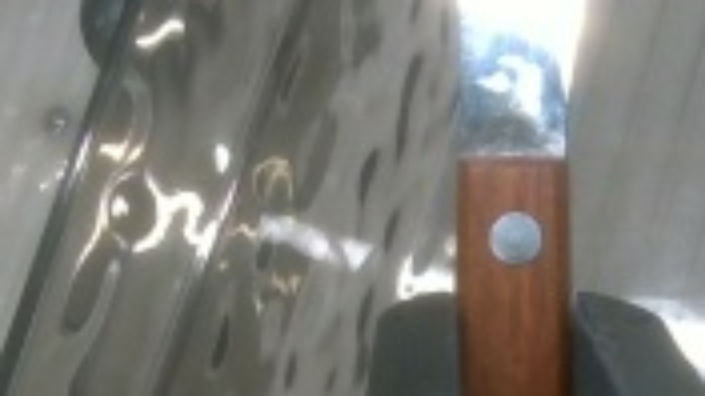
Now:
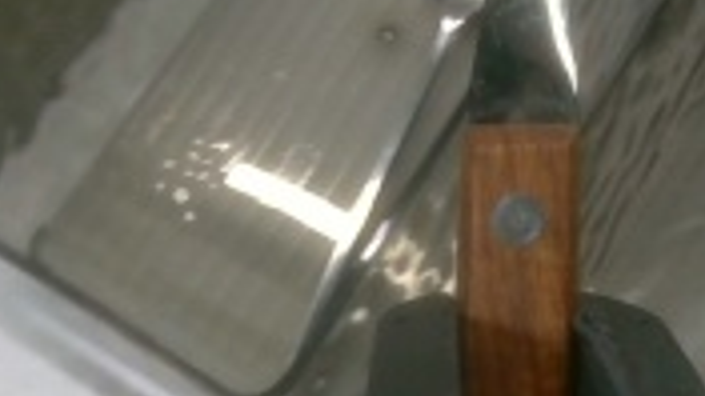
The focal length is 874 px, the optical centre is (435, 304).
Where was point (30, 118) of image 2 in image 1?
out of view
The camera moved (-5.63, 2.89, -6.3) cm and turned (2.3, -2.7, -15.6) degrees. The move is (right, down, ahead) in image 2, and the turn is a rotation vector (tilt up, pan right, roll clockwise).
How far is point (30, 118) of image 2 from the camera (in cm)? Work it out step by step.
In image 1: out of view, so can't triangulate
Estimated depth ~ 32.1 cm
